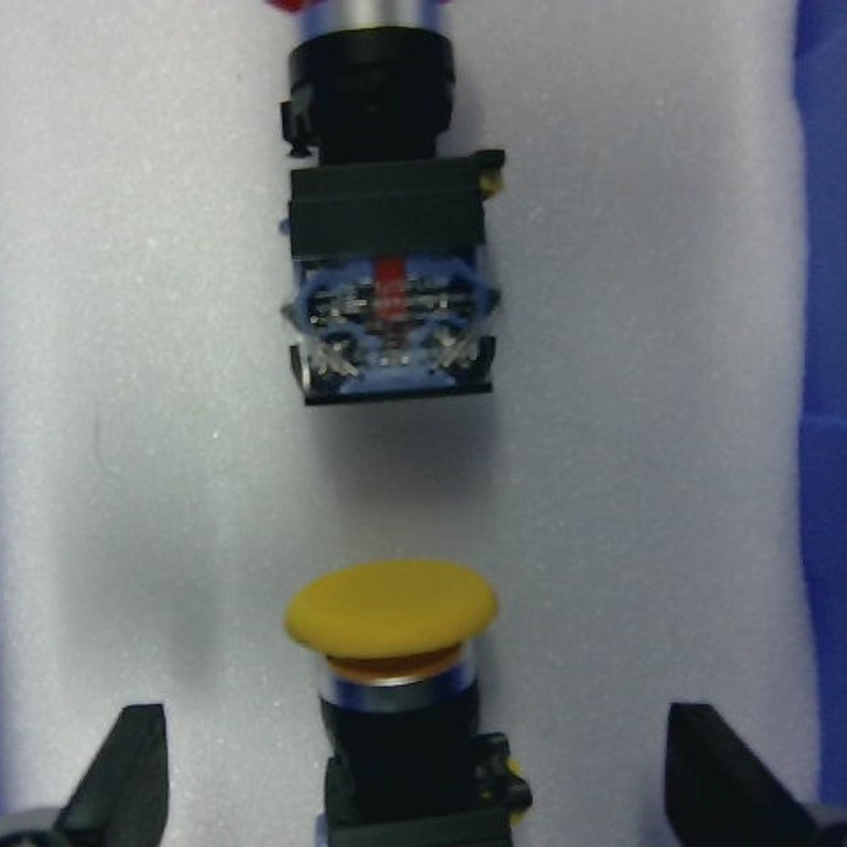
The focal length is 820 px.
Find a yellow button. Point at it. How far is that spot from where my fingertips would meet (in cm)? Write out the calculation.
Where the fingertips would meet: pixel (424, 720), depth ≈ 16.0 cm
Yellow button: pixel (404, 607), depth ≈ 14.7 cm
Forward = object depth - fingertip depth = 14.7 - 16.0 = -1.3 cm
Right of the fingertips ≈ -0.5 cm
Down from the fingertips ≈ -2.5 cm
Straight-line distance = √(forward² + right² + down²) = √((-1.3)² + (-0.5)² + (-2.5)²) = 2.9 cm
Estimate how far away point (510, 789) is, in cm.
14.7
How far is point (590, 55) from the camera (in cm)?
16.3
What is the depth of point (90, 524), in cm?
16.8
